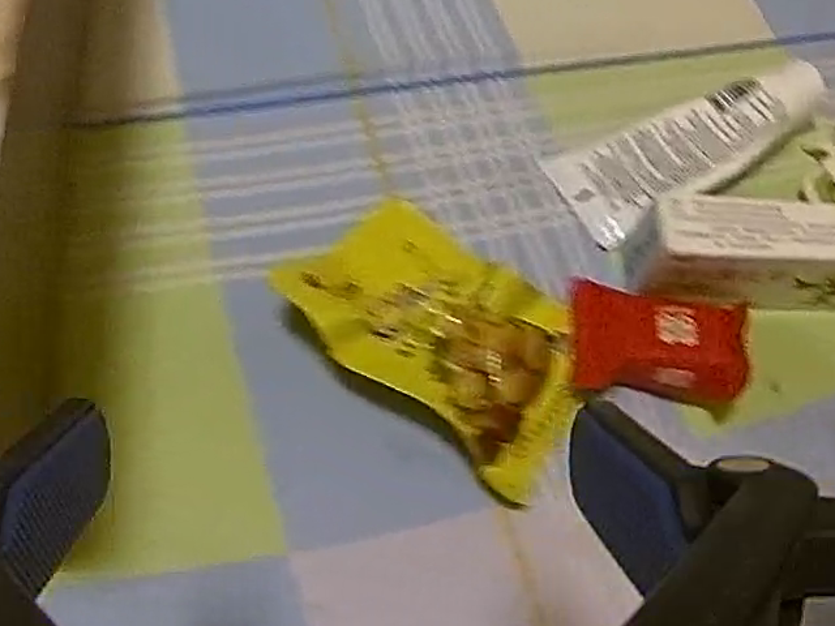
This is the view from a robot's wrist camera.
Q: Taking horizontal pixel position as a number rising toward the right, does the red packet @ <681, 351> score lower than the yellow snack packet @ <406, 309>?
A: No
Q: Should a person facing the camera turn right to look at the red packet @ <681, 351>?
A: No
